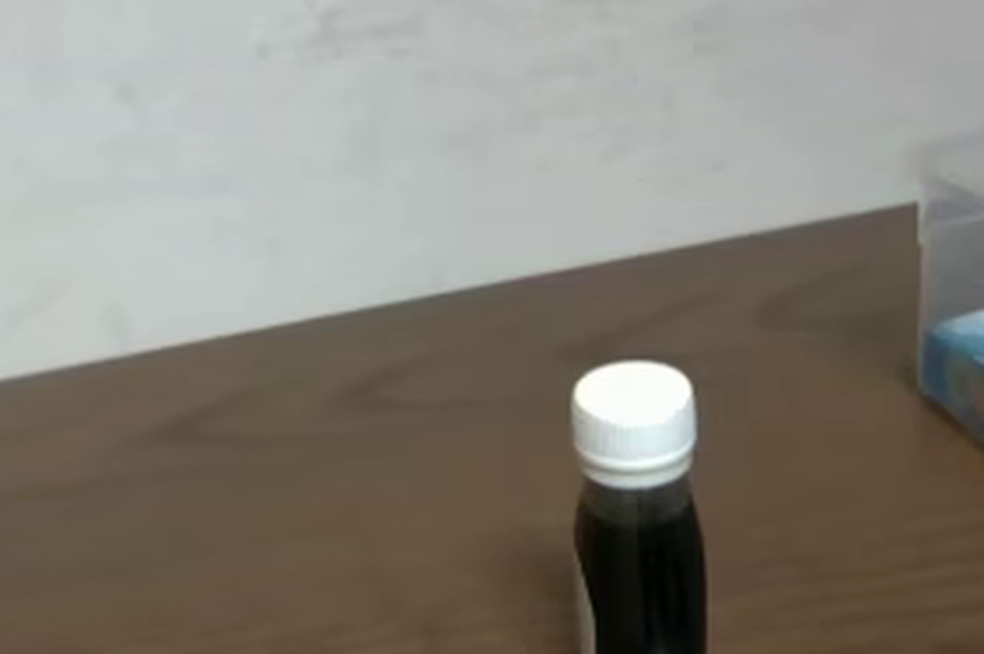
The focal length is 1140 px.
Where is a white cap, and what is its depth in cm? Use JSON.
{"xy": [635, 396], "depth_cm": 27.6}
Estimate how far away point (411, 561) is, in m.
0.421
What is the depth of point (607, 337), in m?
0.554
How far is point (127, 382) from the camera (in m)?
0.584
